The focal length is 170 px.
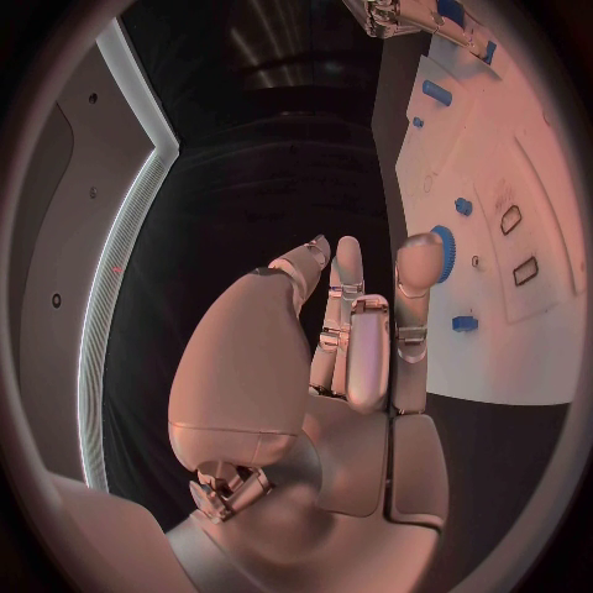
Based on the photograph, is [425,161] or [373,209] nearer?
[425,161]

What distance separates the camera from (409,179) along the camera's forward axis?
25.4cm

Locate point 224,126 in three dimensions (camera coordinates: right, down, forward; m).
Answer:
(-0.625, -1.134, 1.051)

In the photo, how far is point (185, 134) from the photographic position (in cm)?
104.5

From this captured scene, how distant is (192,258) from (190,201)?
36.4 cm

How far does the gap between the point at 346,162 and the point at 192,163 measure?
1114mm

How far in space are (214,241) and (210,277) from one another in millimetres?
148

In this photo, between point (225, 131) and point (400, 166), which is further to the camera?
point (225, 131)

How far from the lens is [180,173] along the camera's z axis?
3.205ft

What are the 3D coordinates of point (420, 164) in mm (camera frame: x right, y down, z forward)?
(209, -180, 209)

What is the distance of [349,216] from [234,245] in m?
0.499

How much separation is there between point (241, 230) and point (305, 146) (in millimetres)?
543

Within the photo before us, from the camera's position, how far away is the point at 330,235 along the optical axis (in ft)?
2.077

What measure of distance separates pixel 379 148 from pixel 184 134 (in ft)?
5.380

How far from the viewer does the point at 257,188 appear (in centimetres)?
75.6

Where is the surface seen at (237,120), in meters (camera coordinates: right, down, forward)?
(-0.500, -1.150, 1.035)

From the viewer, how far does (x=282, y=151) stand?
817 millimetres

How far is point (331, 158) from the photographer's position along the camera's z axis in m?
0.760

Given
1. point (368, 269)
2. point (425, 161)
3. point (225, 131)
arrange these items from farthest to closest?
point (225, 131)
point (368, 269)
point (425, 161)

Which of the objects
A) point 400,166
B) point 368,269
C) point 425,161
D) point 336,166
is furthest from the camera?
point 336,166

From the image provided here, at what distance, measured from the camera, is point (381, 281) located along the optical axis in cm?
56.8

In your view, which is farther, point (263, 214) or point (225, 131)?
point (225, 131)

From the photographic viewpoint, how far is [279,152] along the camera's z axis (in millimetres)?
816
